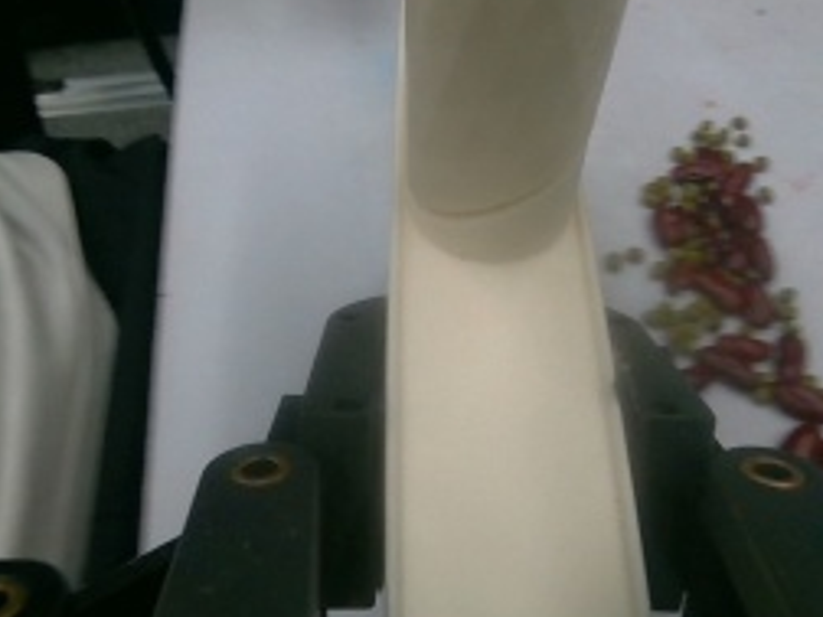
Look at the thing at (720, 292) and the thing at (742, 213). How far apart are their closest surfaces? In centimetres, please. 2.0
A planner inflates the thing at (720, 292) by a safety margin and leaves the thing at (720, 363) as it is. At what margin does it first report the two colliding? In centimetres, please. 1.6
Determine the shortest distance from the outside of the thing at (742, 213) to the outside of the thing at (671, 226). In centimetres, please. 1.1
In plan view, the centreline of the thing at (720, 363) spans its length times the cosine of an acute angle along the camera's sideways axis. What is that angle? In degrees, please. 34
